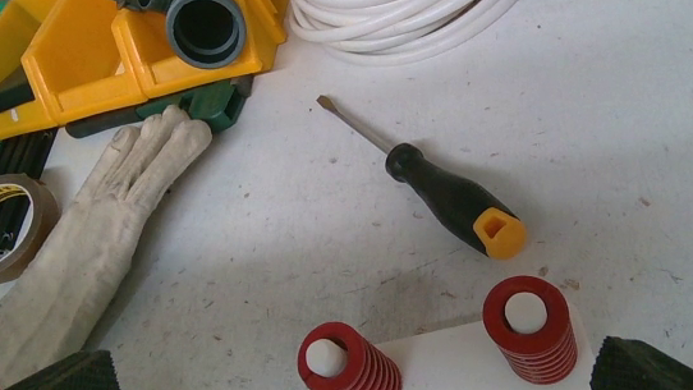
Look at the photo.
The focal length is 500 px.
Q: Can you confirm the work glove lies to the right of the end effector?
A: no
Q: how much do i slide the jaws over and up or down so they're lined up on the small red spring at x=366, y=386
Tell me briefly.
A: 0.8cm right and 8.7cm down, roughly.
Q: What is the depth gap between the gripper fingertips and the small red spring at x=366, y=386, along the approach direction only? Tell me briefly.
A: 7.6cm in the pointing direction.
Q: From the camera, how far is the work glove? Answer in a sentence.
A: I'd say 36.1cm.
